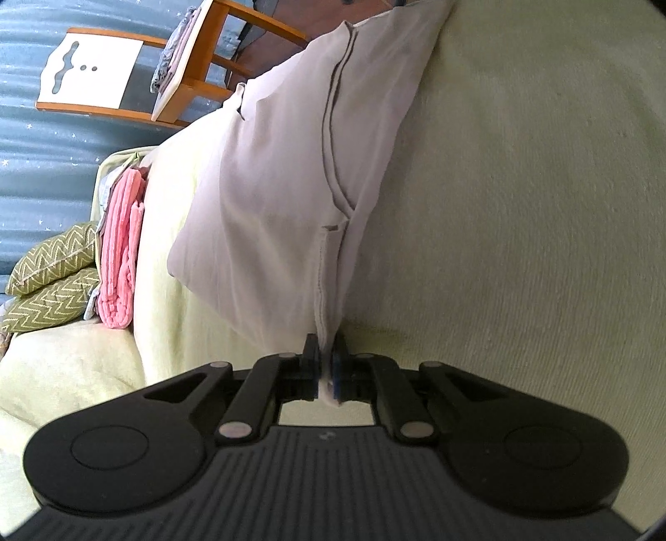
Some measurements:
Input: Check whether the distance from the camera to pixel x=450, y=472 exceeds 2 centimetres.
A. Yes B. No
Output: A
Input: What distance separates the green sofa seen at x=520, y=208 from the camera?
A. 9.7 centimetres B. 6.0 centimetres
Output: A
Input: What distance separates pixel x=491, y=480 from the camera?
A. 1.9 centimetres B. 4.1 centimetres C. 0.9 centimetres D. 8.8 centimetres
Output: B
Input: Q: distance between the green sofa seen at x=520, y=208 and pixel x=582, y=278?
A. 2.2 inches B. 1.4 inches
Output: B
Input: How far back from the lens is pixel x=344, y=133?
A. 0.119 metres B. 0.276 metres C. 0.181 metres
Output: C
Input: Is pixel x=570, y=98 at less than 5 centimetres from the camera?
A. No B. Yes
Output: A
